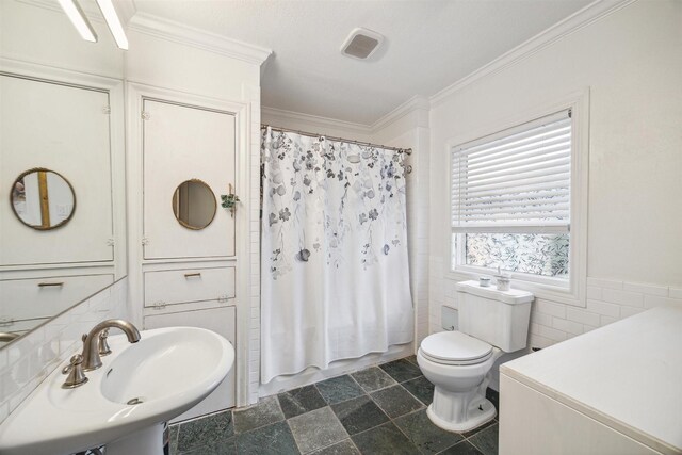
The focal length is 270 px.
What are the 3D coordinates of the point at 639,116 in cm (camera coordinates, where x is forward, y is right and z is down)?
(134, 146, -54)

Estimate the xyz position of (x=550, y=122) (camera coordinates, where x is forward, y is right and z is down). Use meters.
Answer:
(1.69, 1.29, -0.65)

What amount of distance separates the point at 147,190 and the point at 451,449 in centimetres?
224

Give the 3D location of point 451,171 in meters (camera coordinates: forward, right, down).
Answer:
(2.32, 0.93, -0.48)

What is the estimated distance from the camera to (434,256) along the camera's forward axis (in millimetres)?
2484

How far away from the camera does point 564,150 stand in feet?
5.41

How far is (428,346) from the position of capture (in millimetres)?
1726

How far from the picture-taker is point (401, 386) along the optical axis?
2084mm

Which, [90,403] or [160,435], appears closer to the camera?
[90,403]

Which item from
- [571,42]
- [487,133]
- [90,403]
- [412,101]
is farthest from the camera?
[412,101]

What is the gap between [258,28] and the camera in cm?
165

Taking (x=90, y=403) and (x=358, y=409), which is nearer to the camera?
(x=90, y=403)

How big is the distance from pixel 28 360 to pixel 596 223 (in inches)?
94.6

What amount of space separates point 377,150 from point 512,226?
1.22 m

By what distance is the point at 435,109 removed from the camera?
2.47m

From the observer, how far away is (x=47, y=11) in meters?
0.91

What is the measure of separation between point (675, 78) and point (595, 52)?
1.31 feet

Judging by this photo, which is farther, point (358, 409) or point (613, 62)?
point (358, 409)

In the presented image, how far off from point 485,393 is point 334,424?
103 centimetres

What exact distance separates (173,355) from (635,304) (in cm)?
220

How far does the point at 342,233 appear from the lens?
2.27 m

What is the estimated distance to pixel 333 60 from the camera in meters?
1.94

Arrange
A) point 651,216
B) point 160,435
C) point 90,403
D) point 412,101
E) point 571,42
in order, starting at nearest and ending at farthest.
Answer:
1. point 90,403
2. point 160,435
3. point 651,216
4. point 571,42
5. point 412,101
